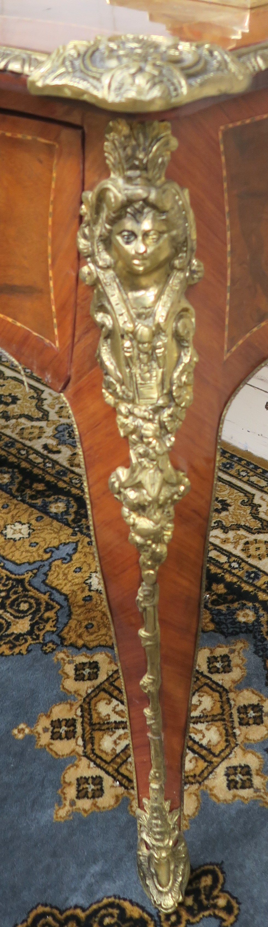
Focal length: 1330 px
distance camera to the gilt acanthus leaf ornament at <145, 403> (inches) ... 42.2
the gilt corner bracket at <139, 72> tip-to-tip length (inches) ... 6.3
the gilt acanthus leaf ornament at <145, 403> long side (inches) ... 24.6
